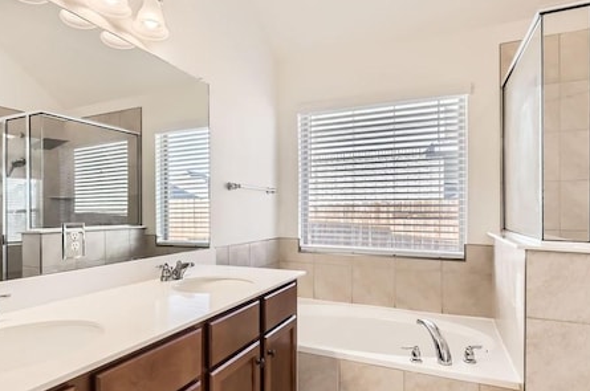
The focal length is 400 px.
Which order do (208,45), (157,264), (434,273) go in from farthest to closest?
1. (434,273)
2. (208,45)
3. (157,264)

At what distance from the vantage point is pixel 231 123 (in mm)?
2595

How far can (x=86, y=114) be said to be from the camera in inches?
61.0

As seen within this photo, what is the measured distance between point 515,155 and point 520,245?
78 cm

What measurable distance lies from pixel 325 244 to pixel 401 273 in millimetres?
596

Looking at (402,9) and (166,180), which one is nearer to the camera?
(166,180)

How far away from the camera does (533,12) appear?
2.68 meters

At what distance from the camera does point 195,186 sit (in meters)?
2.22

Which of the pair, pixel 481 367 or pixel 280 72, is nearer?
pixel 481 367

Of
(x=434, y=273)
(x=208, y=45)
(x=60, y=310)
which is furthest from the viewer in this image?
(x=434, y=273)

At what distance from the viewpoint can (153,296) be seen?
148 centimetres

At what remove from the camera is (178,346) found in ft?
3.68

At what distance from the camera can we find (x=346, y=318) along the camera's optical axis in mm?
2865

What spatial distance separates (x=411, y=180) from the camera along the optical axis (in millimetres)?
2965

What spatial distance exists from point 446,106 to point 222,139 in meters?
1.56

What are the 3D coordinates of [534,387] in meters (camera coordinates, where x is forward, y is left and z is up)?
(1.71, -0.95, -0.78)

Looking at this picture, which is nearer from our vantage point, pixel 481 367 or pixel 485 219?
pixel 481 367

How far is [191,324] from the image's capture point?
1.17 m

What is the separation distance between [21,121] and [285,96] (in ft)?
7.41

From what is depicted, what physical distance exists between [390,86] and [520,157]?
1046 millimetres

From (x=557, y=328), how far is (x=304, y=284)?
1.78 meters

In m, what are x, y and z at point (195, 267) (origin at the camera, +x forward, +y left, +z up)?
(2.14, 0.56, -0.40)

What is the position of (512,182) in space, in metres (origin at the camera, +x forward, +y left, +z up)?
(2.48, -1.24, 0.07)
